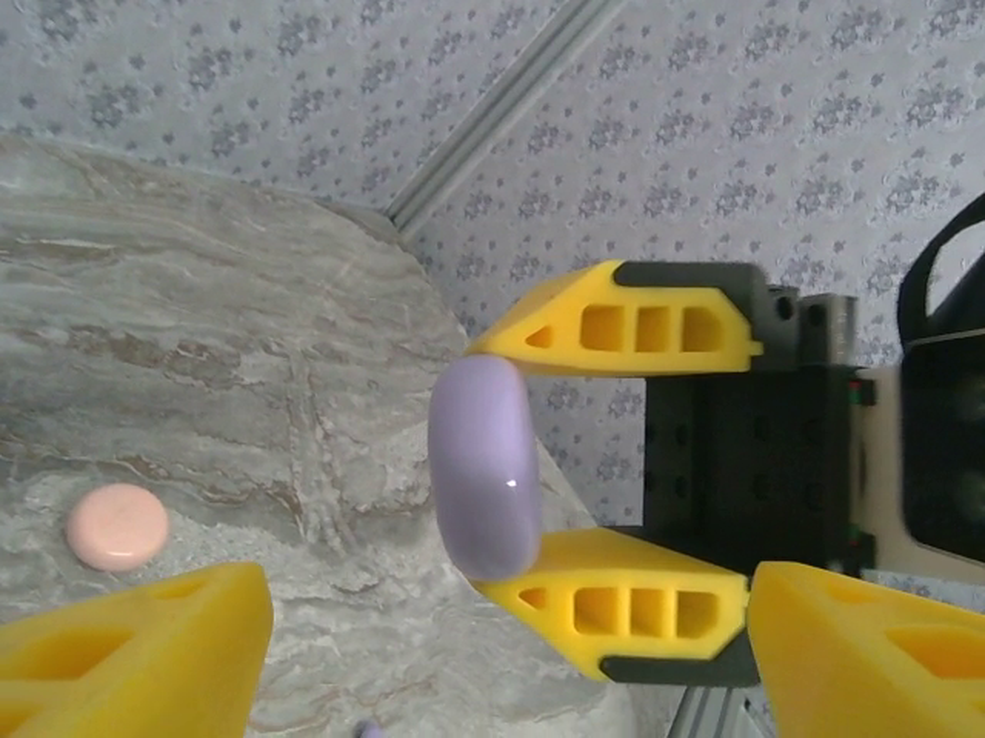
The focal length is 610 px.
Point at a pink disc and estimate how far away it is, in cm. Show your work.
Pixel: (117, 523)
Edges: (117, 485), (117, 571)
Apparent size = 571 − 485 = 86 px
Real size ≈ 4.7 cm
Depth = focal length × real size ÷ apparent size = 610 × 4.7 ÷ 86 = 33.3 cm
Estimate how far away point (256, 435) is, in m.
0.453
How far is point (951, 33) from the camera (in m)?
0.601
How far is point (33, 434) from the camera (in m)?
0.339
